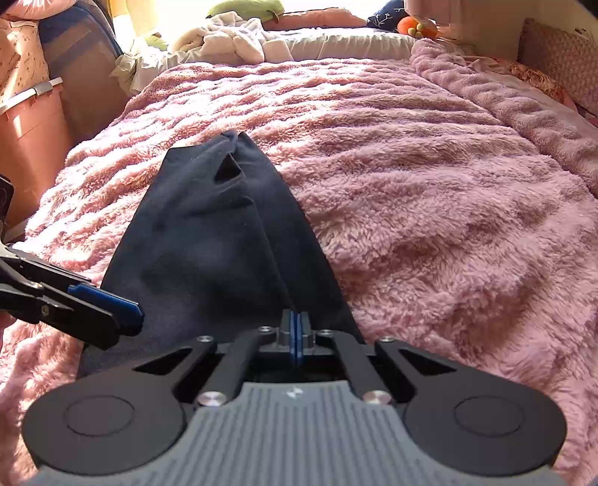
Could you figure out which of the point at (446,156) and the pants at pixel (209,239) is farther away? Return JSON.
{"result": "point at (446,156)"}
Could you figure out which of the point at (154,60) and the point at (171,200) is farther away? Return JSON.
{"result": "point at (154,60)"}
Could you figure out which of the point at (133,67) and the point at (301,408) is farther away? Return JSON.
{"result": "point at (133,67)"}
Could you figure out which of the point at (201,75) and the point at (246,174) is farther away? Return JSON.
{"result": "point at (201,75)"}
